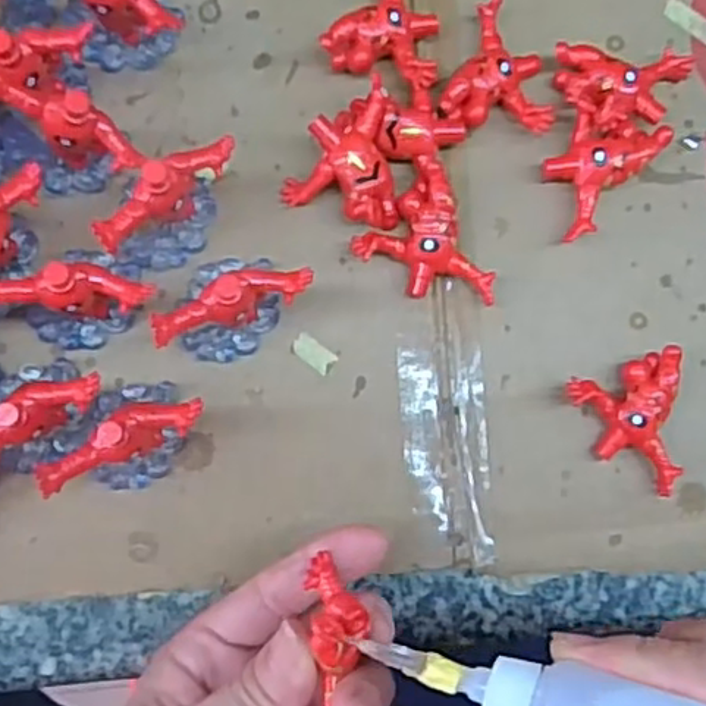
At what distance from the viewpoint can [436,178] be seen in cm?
30.1

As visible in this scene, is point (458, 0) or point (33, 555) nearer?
point (33, 555)

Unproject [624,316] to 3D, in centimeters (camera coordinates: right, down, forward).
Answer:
(9.6, -1.2, 31.2)

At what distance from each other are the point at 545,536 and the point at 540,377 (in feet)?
0.182

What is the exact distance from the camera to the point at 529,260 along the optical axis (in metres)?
0.313

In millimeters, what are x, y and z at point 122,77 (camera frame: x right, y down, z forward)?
(-80, -95, 318)

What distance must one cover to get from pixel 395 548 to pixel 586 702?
11.8cm

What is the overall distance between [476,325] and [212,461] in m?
0.103

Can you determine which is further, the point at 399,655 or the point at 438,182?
the point at 438,182

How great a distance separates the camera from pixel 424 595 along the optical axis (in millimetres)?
303

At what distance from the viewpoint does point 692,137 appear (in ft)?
1.058

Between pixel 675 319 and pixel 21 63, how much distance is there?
0.229 meters

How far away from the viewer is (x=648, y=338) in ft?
1.020

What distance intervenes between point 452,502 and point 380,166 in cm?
11.6

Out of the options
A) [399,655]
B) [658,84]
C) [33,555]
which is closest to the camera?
[399,655]

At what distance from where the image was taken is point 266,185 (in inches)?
12.34

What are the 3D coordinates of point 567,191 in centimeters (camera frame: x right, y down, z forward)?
(7.5, -5.6, 31.4)

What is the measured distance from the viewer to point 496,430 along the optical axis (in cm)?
30.8

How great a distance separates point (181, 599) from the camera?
0.299m

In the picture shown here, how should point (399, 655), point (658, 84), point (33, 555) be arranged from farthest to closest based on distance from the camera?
point (658, 84) > point (33, 555) > point (399, 655)

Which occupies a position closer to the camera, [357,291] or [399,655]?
[399,655]

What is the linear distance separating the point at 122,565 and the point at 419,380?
11.9cm

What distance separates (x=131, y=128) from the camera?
1.032 feet
